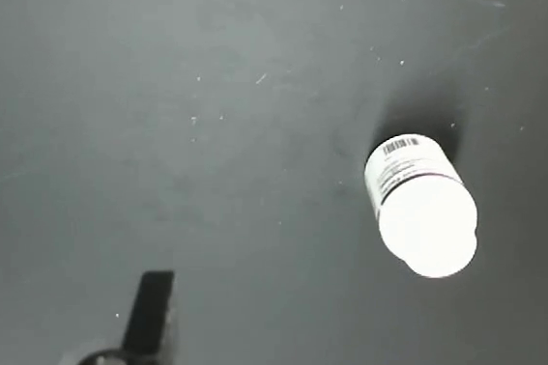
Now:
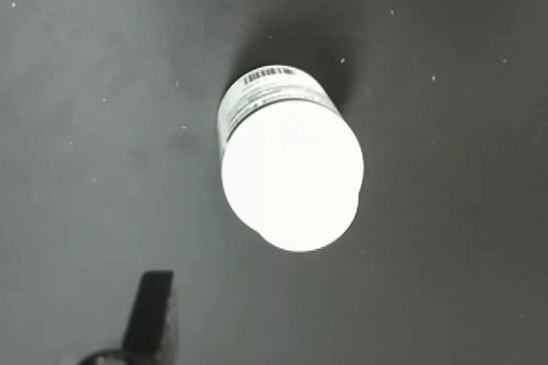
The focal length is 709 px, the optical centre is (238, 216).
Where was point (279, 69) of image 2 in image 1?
[408, 139]
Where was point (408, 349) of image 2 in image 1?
[517, 319]
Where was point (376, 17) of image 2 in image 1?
[475, 93]
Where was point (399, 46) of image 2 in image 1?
[494, 110]
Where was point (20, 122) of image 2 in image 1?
[228, 191]
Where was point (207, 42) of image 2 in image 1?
[354, 124]
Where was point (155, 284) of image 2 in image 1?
on the gripper
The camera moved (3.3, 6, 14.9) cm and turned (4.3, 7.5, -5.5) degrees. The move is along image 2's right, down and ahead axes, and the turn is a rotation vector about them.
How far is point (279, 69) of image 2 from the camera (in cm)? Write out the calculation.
Match in image 1: (408, 139)
Lens distortion: small
With the camera's turn undone = (408, 139) rotated by (-4.3, -7.5, 5.5) degrees = (316, 205)
Shift in y = 205 - 69 = 136 px
Pixels from centre = 205 - 216 = -11 px
Depth = (focal length * move down - pixels from centre * move ahead) / shift = (709 * 6 - (-11) * 14.9) / 136 = (4254 - (-163.9)) / 136 = 4417.9 / 136 = 32.5 cm
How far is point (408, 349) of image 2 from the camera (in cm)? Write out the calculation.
Match in image 1: (517, 319)
Lens distortion: small
With the camera's turn undone = (517, 319) rotated by (-4.3, -7.5, 5.5) degrees = (405, 390)
Shift in y = 390 - 349 = 41 px
Pixels from centre = 390 - 216 = 174 px
Depth = (focal length * move down - pixels from centre * move ahead) / shift = (709 * 6 - 174 * 14.9) / 41 = (4254 - 2592.6) / 41 = 1661.4 / 41 = 40.5 cm
